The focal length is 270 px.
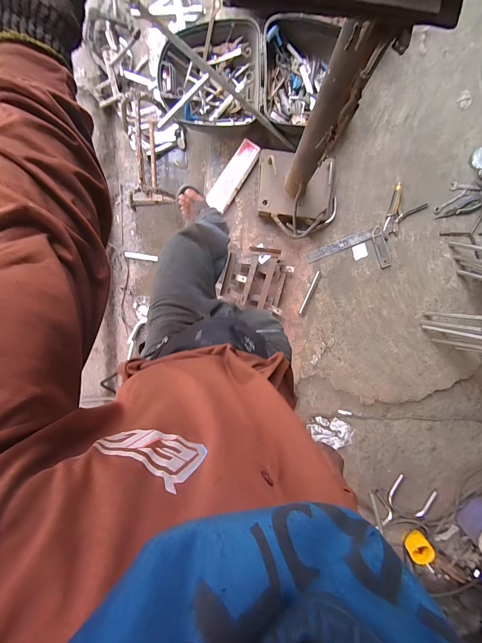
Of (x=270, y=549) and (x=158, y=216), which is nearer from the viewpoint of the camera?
(x=270, y=549)

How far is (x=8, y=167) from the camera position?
0.757ft

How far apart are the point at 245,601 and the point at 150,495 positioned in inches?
3.42

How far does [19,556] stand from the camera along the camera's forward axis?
0.375ft

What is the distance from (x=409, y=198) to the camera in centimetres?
120.6

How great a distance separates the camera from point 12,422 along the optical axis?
0.15 m

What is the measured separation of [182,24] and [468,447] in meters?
2.44

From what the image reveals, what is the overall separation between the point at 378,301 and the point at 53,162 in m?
1.33

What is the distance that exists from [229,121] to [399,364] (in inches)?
53.02

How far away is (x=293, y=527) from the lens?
12.6 cm

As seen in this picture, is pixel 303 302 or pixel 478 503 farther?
pixel 478 503

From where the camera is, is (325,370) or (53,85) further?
(325,370)

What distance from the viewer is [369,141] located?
1171mm

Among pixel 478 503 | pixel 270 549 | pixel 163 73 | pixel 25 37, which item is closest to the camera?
pixel 270 549

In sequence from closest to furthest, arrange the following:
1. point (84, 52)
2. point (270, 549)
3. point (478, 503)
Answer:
point (270, 549) < point (84, 52) < point (478, 503)

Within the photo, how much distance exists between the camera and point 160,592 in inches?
3.79

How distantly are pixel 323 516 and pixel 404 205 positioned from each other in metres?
1.41

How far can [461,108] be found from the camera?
113.1 centimetres

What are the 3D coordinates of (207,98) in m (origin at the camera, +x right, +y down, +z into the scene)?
(-0.135, -0.906, 1.114)

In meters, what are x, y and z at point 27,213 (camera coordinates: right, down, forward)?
(-0.171, -0.087, 0.219)

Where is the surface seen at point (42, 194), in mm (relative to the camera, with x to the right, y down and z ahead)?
(-172, -110, 237)

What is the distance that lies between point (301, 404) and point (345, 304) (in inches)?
21.05

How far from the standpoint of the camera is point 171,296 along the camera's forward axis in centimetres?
55.7
